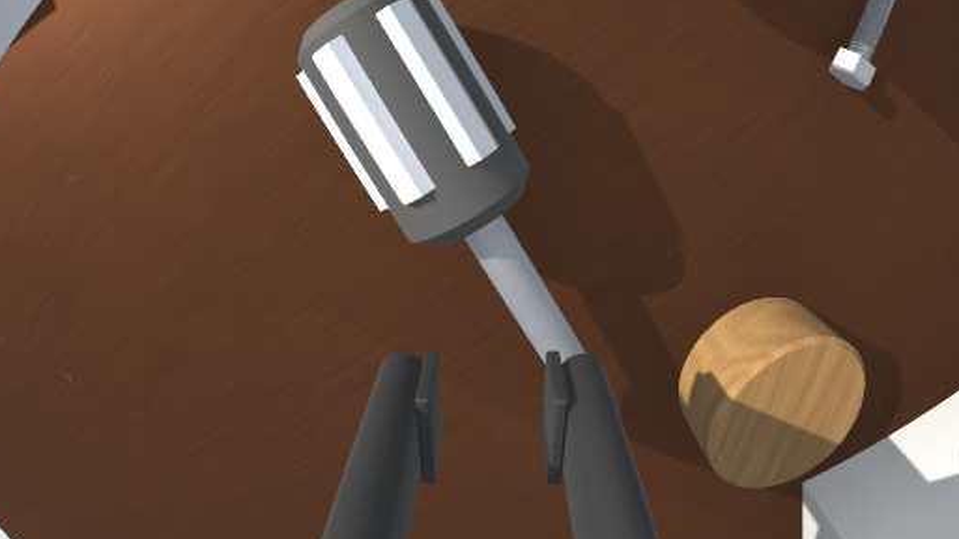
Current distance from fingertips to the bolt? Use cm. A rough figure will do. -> roughly 11 centimeters
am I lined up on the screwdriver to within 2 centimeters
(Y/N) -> N.
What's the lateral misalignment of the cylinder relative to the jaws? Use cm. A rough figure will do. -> Best guess: 6 centimeters right.
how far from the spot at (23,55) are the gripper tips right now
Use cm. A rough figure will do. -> 14 centimeters, roughly.
